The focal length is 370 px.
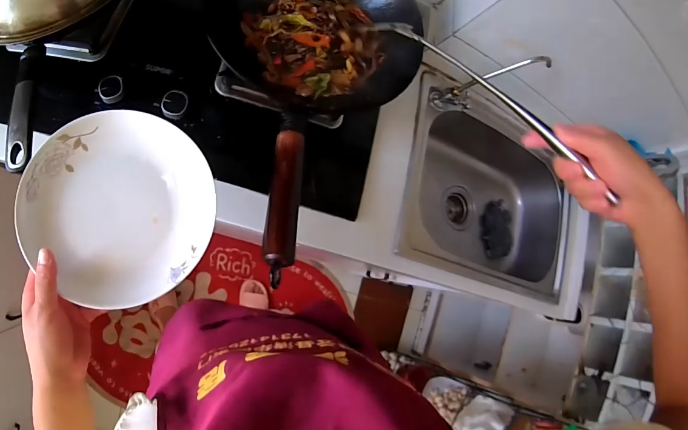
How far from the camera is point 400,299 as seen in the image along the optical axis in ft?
4.98

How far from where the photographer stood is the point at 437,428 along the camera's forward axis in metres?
0.24

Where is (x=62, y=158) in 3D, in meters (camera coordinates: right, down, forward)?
(-0.281, -0.065, 0.297)

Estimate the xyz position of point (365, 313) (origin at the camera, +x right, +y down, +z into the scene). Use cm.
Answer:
(9.0, 38.4, 143.1)

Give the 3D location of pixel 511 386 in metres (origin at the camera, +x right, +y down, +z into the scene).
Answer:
(0.593, 0.557, 1.082)

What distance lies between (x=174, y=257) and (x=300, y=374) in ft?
0.55

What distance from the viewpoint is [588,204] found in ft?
0.94

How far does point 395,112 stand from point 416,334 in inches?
43.92

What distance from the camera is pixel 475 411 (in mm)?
916

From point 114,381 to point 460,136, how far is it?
4.687ft

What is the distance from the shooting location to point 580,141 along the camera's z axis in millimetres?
292

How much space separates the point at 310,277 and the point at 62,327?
1162mm

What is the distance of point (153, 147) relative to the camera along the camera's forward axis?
34.9cm

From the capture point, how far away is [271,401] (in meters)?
0.23

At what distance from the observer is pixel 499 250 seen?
92.3cm

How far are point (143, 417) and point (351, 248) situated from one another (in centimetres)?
41.9

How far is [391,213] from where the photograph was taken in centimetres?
64.0
